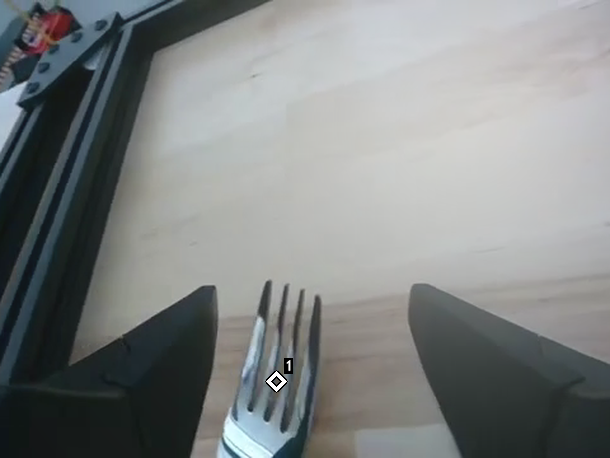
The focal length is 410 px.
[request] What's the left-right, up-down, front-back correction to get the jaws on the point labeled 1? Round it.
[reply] 1 centimeter to the left; 2 centimeters down; 1 centimeter back.
